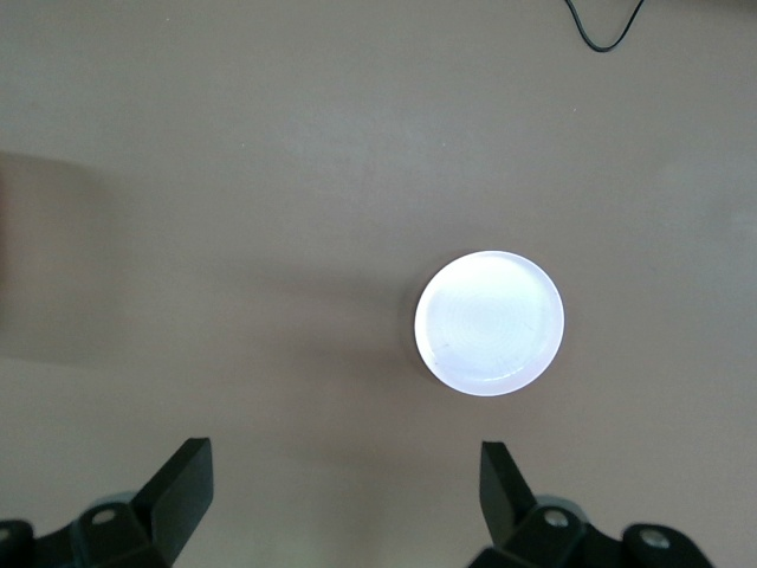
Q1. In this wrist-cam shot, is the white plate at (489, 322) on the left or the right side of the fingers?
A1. Looks like right.

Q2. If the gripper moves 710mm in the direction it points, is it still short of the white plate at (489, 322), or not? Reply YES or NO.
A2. NO

